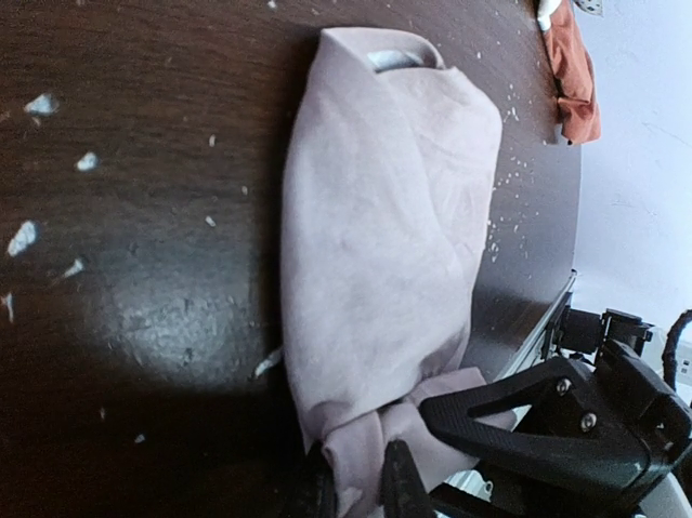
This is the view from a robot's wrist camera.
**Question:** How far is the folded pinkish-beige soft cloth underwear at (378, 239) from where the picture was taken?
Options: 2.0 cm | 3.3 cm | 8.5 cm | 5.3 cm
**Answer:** 8.5 cm

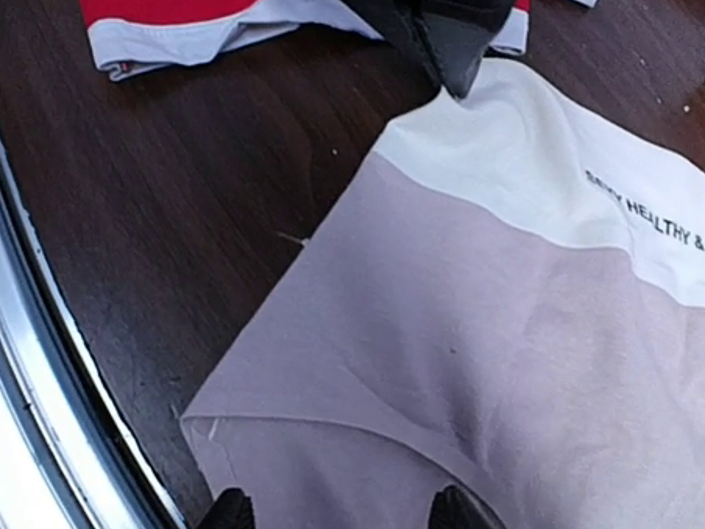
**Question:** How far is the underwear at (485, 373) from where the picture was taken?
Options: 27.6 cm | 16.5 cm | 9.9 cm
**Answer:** 16.5 cm

